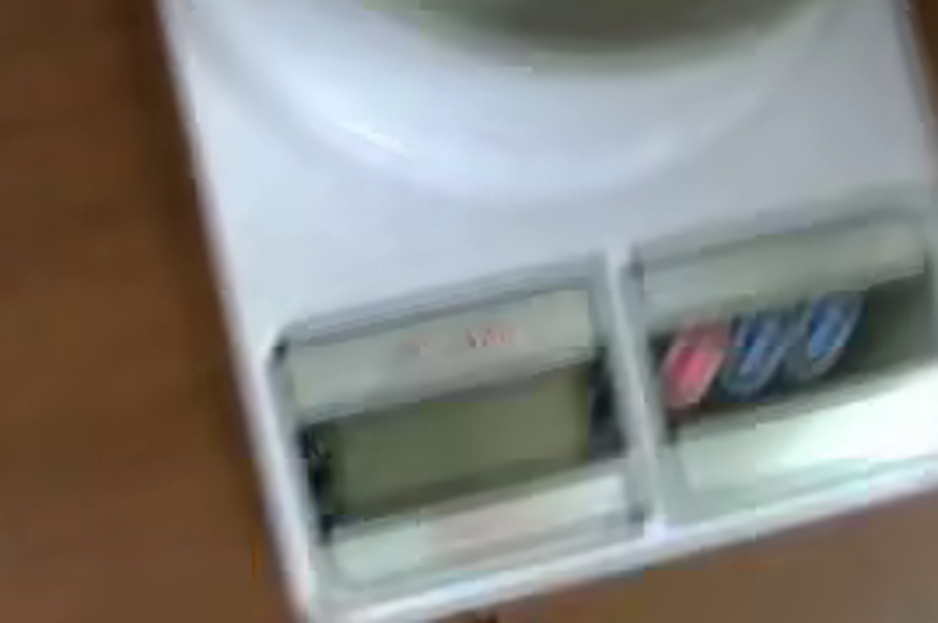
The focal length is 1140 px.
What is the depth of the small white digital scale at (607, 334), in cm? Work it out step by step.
Real span ≈ 15.3 cm
Opposite edges: (201, 174), (909, 22)
Apparent span = √((909 − 201)² + (174 − 22)²) = 724 px
Depth = focal length × real span ÷ apparent span = 1140 × 15.3 ÷ 724 = 24.1 cm
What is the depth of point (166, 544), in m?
0.24
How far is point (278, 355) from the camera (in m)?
0.23
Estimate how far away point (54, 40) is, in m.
0.25
